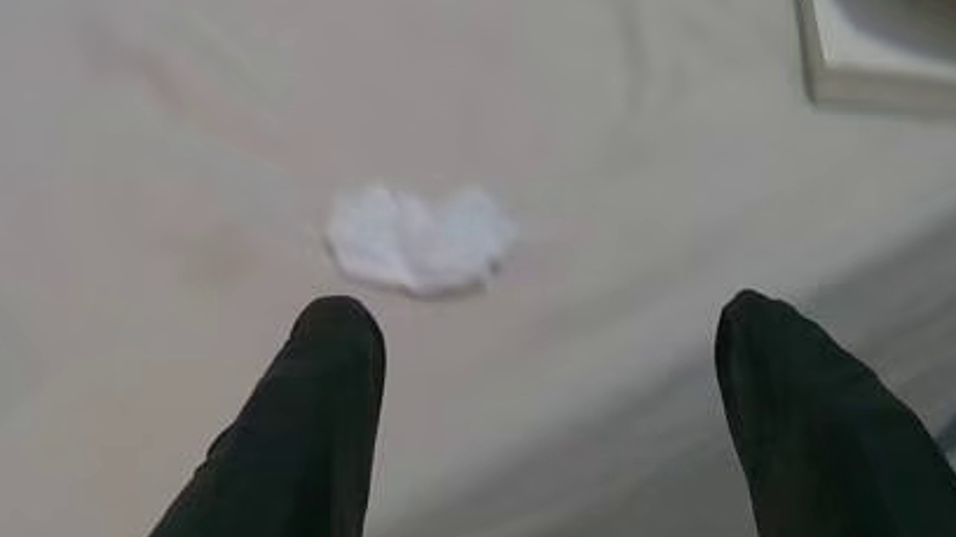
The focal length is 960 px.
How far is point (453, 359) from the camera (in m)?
0.34
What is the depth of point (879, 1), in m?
0.45
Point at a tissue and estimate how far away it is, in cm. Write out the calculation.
Position in the image: (422, 233)
Opposite edges: (324, 239), (511, 244)
Apparent size = sqrt((511 - 324)**2 + (244 - 239)**2) = 187 px
Actual size ~ 7.2 cm
Distance = focal length * actual size / apparent size = 960 * 7.2 / 187 = 37.0 cm
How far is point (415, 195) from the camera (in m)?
0.39
